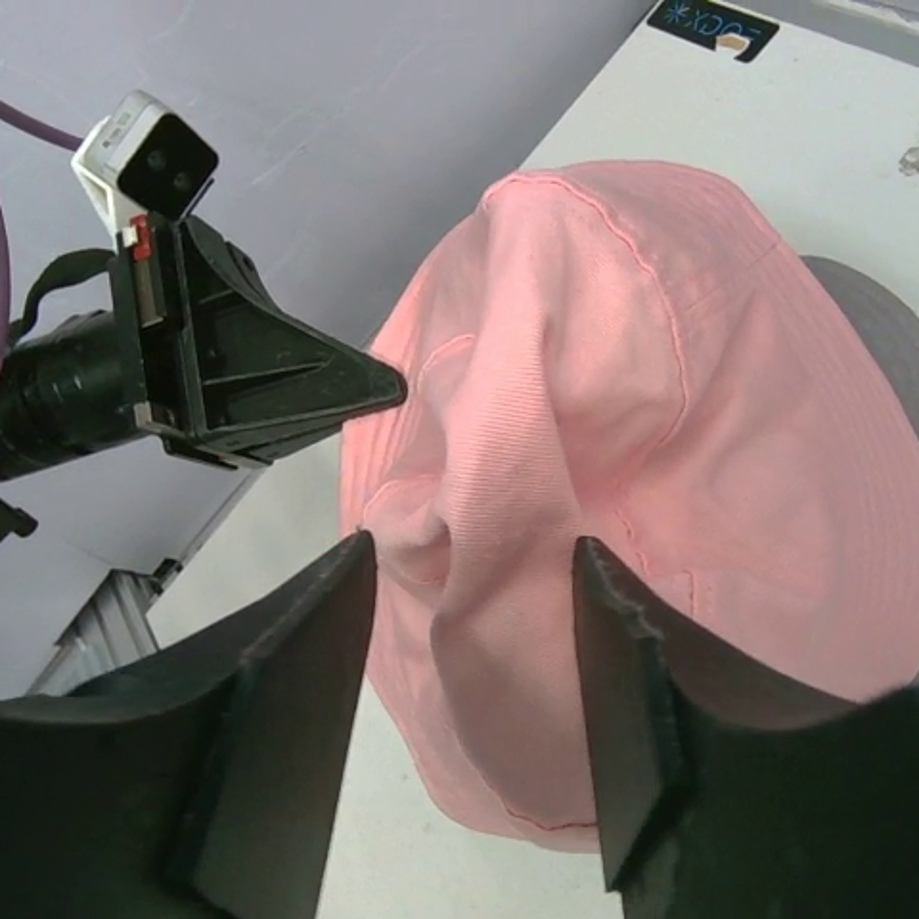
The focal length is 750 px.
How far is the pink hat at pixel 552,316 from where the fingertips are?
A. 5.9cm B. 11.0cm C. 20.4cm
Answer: A
